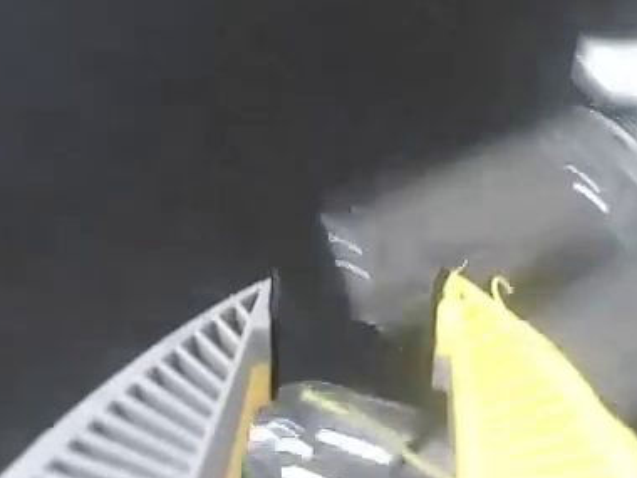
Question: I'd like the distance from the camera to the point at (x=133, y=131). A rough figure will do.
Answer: 29 cm

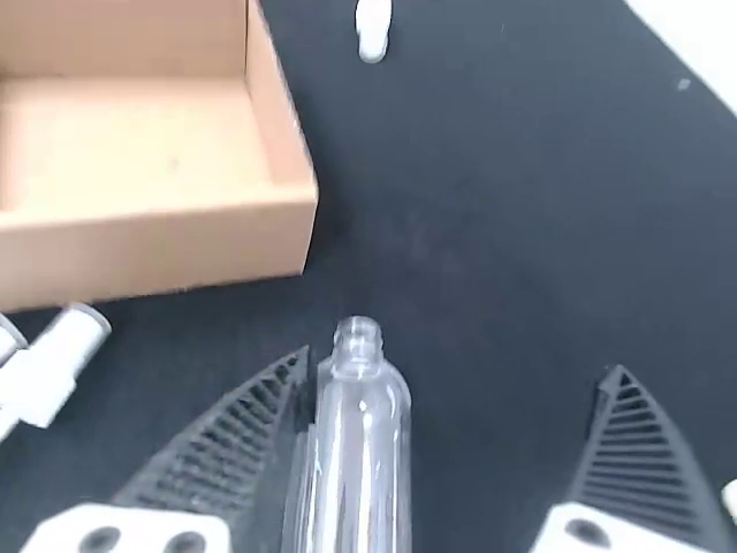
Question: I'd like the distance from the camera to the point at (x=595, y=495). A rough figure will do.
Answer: 8 cm

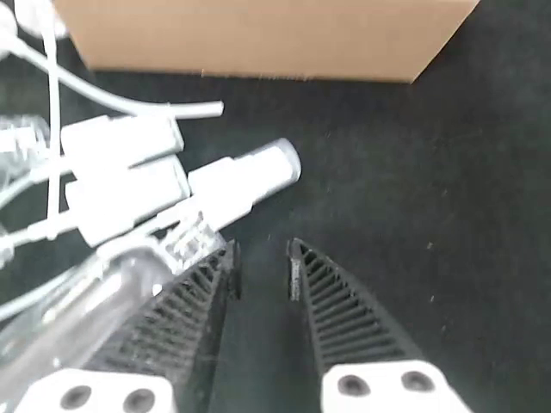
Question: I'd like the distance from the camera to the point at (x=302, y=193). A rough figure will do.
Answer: 17 cm

